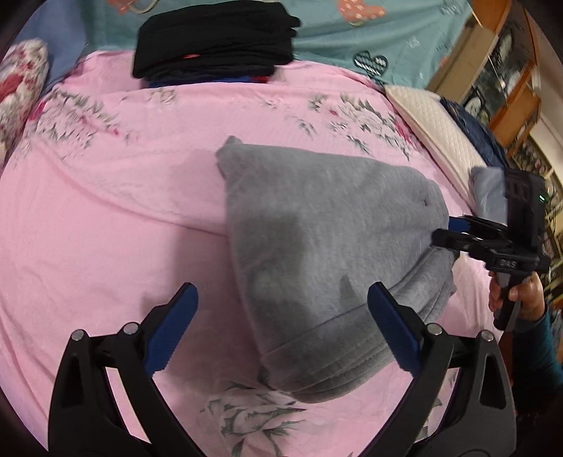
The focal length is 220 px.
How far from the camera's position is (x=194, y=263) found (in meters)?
0.18

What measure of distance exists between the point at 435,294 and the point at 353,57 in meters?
0.73

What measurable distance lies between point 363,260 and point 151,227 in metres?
0.19

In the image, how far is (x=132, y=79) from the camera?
0.833ft

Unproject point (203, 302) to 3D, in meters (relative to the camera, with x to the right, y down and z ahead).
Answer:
(-0.064, 0.064, 0.163)

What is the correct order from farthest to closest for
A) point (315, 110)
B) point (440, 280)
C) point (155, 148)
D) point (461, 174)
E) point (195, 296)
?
point (461, 174), point (315, 110), point (155, 148), point (440, 280), point (195, 296)

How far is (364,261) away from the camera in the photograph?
0.15 meters

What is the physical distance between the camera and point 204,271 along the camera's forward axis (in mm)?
177

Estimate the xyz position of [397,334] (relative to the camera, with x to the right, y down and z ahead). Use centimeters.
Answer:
(4.9, 4.7, 7.4)

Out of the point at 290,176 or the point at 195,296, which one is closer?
the point at 195,296

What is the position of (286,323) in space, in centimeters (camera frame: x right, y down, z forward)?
(0.3, 5.9, 11.9)

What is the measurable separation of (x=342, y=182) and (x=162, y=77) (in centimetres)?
31.0

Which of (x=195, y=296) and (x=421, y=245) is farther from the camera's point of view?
(x=421, y=245)

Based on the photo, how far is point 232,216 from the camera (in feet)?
0.55

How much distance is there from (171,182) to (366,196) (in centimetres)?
19.3

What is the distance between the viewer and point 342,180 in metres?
0.17

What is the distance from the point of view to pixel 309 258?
0.456ft

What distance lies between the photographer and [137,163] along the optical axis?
0.21 meters

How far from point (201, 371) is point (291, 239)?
0.12m

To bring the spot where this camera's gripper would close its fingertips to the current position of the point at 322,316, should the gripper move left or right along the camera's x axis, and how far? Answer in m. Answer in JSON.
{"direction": "right", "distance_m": 0.025}

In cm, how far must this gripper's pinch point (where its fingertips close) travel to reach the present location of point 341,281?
3.9

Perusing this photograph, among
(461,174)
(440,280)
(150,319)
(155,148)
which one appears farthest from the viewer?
(461,174)

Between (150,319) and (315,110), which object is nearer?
(150,319)

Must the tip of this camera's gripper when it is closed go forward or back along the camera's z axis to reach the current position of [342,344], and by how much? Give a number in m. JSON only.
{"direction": "back", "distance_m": 0.024}

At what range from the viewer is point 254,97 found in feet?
1.06

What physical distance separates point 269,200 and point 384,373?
0.19 m

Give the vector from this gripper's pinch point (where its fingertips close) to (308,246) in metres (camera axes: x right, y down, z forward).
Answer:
(0.018, -0.020, 0.012)
